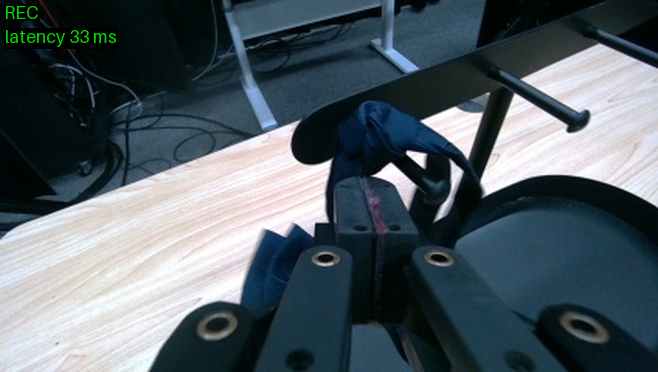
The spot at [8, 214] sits 1.110 m from the camera.
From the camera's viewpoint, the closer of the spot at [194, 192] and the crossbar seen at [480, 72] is the crossbar seen at [480, 72].
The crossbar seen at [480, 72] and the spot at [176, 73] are 1.466 m apart.
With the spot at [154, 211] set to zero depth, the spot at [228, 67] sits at 1.412 m.
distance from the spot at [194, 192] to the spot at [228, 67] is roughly 1.582 m
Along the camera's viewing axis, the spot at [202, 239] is 0.320 m out.
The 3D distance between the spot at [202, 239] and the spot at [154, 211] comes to 0.071 m.
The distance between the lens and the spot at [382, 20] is 1.601 m.
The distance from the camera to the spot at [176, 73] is 1.364 m.
